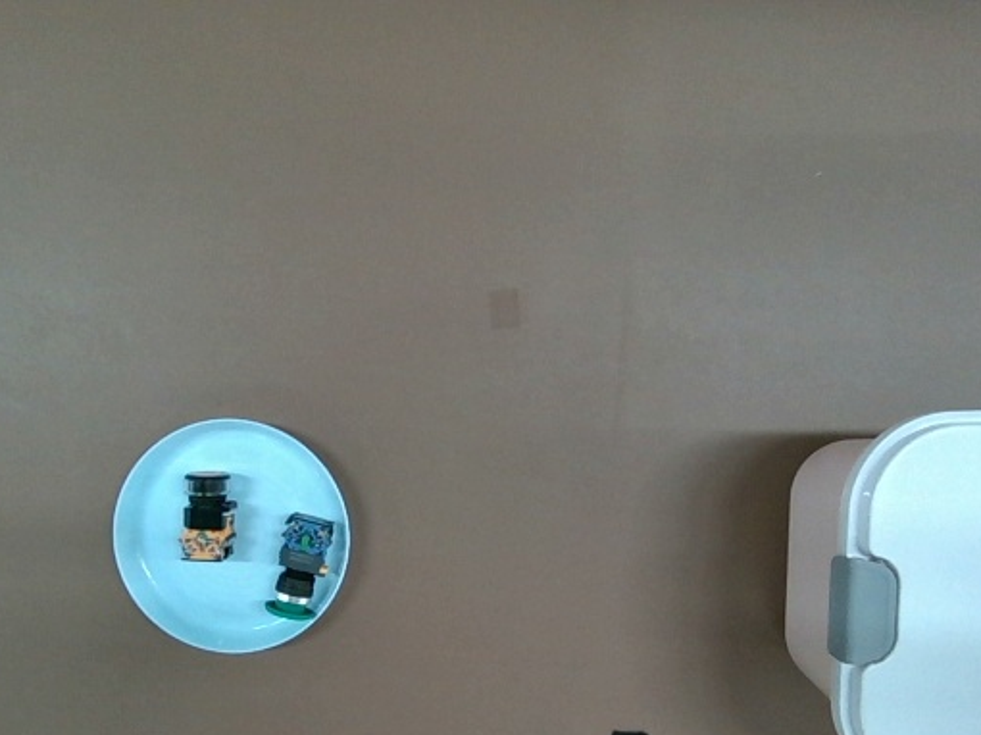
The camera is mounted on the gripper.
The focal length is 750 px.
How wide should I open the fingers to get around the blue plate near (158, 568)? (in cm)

18.5 cm

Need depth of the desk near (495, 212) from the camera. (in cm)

57.4 cm

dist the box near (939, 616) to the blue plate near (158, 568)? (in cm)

54.8 cm

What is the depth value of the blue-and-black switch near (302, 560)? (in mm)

568 mm

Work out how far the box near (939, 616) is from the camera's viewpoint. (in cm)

44.3 cm

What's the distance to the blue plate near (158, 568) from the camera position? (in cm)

59.7 cm

